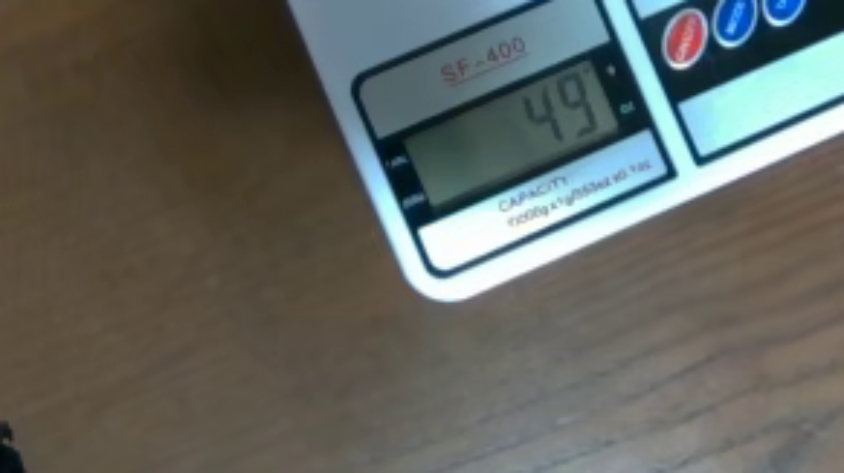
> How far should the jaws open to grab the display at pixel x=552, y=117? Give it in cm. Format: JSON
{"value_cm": 1.9}
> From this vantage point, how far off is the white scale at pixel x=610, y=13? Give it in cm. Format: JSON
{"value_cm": 24.3}
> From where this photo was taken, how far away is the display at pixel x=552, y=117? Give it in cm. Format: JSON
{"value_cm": 24.1}
